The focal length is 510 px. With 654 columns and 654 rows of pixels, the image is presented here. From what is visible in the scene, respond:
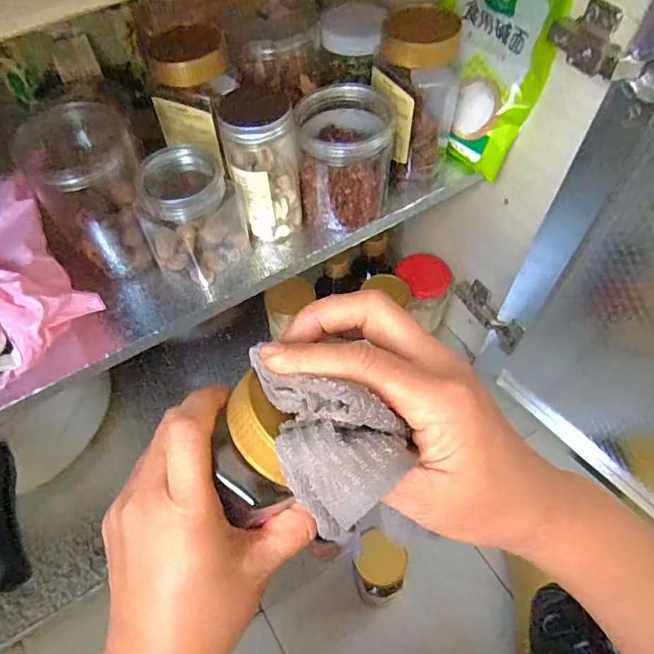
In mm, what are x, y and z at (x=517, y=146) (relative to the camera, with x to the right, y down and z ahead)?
(186, -175, 518)

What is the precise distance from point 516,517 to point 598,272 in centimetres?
71.9

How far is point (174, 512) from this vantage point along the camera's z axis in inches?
8.22

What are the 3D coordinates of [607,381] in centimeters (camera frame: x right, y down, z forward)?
(46.4, 9.2, 86.7)

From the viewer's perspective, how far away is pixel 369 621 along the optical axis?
690 millimetres

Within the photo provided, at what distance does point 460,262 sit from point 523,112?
0.23 meters

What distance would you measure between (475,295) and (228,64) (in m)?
0.40

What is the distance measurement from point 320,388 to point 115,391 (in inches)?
23.03

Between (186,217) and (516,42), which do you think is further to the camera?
(516,42)

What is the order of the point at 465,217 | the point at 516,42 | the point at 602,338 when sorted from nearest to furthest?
the point at 516,42 → the point at 465,217 → the point at 602,338

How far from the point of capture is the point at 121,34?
530 millimetres

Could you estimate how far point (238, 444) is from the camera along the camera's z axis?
8.82 inches

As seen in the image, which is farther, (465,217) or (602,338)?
(602,338)

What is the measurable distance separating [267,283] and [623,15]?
1.078 feet

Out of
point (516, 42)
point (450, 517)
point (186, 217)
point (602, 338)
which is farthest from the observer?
point (602, 338)

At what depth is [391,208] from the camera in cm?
53.8

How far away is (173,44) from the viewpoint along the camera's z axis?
44.1 cm

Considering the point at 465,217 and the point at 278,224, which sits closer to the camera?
the point at 278,224

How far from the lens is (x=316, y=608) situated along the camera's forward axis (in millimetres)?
693

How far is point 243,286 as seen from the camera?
0.46 metres

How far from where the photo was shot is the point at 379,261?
722 millimetres

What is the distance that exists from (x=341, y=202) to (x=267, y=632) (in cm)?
56.3

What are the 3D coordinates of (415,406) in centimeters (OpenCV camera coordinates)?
(3.5, 3.2, 20.6)
